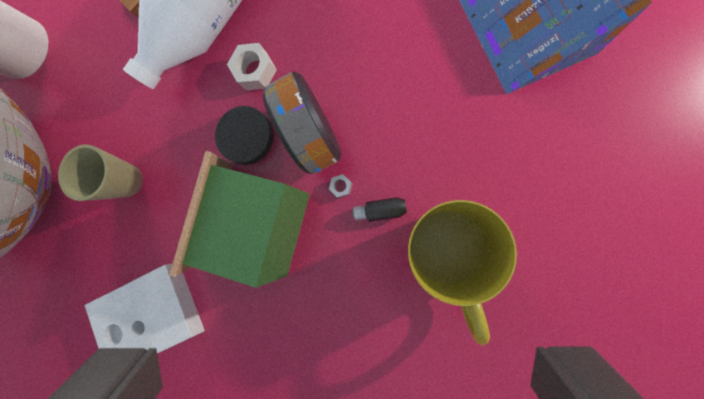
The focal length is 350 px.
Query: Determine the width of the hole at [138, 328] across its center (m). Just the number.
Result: 0.014
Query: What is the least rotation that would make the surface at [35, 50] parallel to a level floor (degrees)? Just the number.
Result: 90
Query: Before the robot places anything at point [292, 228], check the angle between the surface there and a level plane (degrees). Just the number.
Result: 90
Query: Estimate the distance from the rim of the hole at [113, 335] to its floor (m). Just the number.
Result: 0.012
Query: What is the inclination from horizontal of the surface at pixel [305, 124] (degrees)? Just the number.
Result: 24
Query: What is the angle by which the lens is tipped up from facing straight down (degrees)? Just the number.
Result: 11
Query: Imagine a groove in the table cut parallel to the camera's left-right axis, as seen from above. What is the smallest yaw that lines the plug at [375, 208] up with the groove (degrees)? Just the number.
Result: 8
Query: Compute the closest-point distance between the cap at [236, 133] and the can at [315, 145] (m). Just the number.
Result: 0.020
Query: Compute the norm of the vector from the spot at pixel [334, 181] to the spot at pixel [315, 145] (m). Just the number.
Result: 0.064
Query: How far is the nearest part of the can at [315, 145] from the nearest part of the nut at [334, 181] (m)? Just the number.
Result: 0.014
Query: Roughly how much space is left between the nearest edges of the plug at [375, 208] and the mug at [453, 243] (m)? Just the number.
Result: 0.014
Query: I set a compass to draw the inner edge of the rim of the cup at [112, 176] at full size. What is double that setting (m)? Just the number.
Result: 0.047
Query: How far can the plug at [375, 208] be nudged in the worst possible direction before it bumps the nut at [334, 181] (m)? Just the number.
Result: 0.013
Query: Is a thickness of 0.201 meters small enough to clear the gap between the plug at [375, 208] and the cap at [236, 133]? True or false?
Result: False
